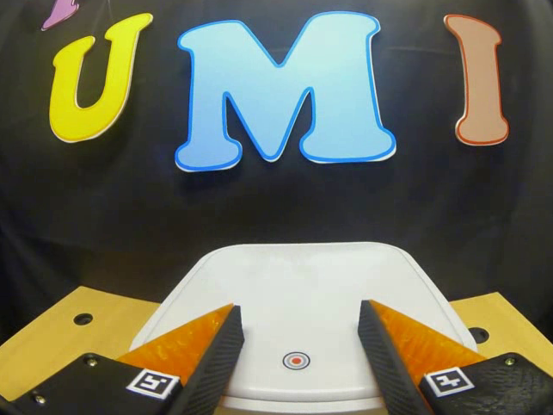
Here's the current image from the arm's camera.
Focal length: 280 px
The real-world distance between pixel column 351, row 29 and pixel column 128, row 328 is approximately 789 mm.
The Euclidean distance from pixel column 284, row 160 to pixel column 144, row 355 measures 356 mm.
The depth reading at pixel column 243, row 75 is 377 mm.
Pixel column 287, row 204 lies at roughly 432 mm from the camera.
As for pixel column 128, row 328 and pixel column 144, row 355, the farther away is pixel column 128, row 328.
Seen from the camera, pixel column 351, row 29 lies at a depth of 342 mm.
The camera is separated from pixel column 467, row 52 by 322 mm.
